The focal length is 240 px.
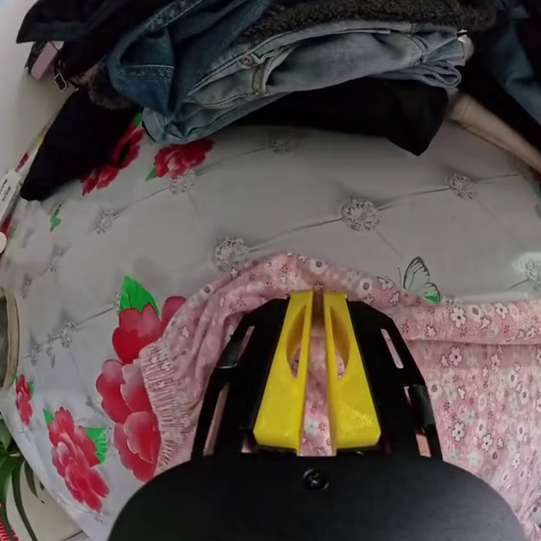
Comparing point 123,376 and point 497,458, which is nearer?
point 497,458

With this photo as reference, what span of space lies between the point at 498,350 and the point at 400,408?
0.18 meters

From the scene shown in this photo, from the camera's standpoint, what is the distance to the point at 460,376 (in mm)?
144

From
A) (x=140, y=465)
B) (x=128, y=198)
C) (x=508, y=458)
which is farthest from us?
(x=128, y=198)

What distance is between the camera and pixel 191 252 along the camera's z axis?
239mm

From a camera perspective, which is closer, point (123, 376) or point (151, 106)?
point (151, 106)

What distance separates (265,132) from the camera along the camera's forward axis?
277mm

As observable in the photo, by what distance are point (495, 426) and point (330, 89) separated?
329mm

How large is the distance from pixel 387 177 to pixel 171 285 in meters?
0.24

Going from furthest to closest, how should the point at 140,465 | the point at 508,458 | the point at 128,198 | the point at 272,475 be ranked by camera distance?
the point at 128,198 → the point at 140,465 → the point at 508,458 → the point at 272,475

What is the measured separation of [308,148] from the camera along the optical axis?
0.25 m

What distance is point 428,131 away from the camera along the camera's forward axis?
159mm

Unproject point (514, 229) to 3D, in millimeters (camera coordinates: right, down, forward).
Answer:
(258, -53, 170)

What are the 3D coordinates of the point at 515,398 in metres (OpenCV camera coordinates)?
(0.216, 0.114, 0.120)

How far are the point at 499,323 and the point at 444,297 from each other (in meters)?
0.05

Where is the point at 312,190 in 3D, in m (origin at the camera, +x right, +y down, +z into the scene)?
(0.039, -0.081, 0.233)

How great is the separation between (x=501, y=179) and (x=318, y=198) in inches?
9.26

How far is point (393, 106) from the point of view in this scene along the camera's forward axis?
0.15 m

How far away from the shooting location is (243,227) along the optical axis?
9.23 inches

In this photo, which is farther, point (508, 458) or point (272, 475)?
point (508, 458)

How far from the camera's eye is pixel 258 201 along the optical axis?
0.792 feet

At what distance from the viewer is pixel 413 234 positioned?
0.20 m

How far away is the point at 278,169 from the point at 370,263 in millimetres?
140
